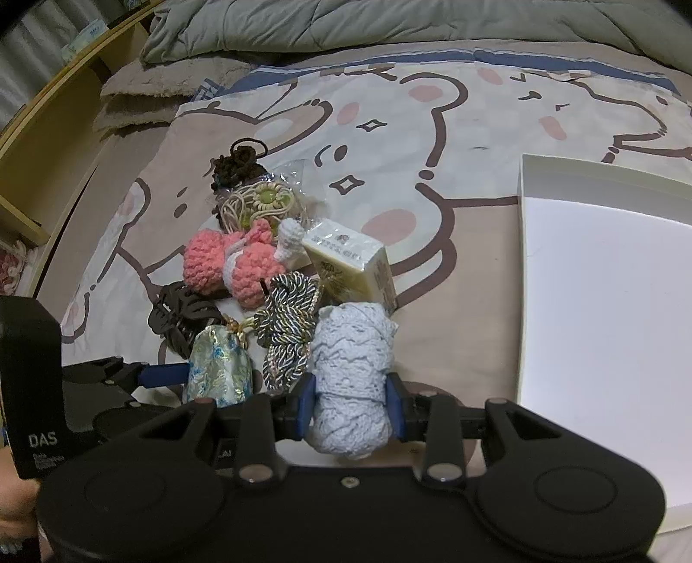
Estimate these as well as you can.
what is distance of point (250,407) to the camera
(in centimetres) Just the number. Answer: 8.8
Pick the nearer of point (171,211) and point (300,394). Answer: point (300,394)
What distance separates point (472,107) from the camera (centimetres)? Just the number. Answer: 32.2
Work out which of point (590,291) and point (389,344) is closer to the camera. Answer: point (389,344)
